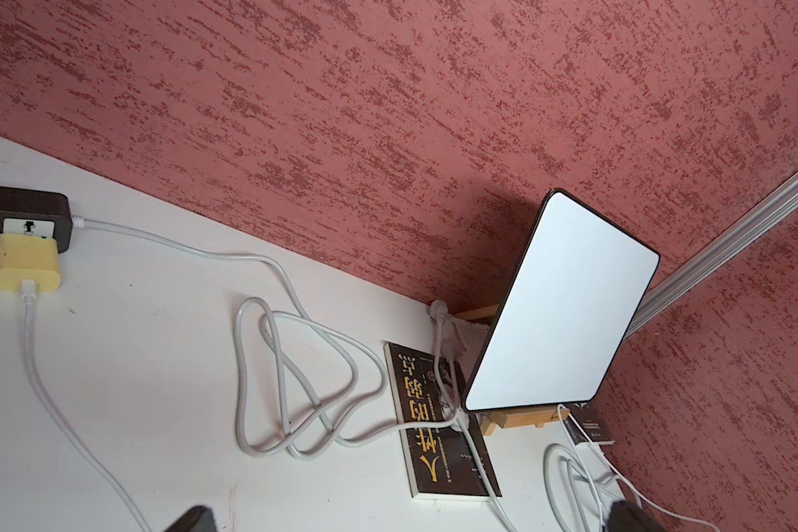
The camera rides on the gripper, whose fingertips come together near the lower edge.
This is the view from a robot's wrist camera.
Is the yellow charger located at (27, 255) located on the left relative to the gripper in this image?
A. No
B. Yes
B

Is the book located at (437, 454) sitting left or right of the fingertips?
A. left
B. right
B

